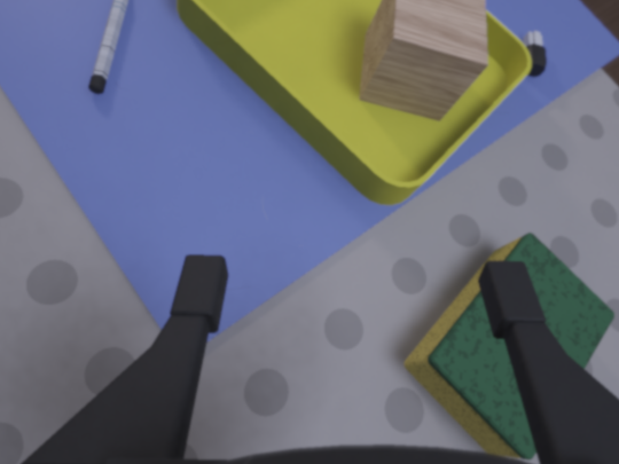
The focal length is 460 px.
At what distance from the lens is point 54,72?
256 millimetres

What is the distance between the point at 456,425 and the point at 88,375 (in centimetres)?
18.3

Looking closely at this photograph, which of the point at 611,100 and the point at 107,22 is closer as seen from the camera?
the point at 107,22

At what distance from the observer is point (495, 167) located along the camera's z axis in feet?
1.016

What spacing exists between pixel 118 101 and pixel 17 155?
58 millimetres

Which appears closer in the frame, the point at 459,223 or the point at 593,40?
the point at 459,223

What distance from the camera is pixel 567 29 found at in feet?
1.235

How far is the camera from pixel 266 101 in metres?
0.280

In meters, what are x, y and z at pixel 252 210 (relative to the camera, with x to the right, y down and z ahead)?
(-0.031, -0.012, 0.256)

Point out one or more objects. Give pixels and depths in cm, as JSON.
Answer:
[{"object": "pencil", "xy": [109, 40], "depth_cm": 26.3}, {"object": "sponge", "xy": [482, 360], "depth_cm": 22.2}, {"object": "cube", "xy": [424, 45], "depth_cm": 24.7}, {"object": "plug", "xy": [535, 53], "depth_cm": 33.5}, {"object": "tray", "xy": [323, 55], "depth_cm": 30.1}]

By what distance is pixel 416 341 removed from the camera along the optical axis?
10.00 inches

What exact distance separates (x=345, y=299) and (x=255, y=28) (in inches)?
7.14

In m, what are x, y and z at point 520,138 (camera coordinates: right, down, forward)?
(0.150, -0.067, 0.325)

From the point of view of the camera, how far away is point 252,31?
295 millimetres

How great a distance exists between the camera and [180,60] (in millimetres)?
278

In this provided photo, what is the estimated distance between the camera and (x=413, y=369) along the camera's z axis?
0.238 metres

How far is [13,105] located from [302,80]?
0.525 feet
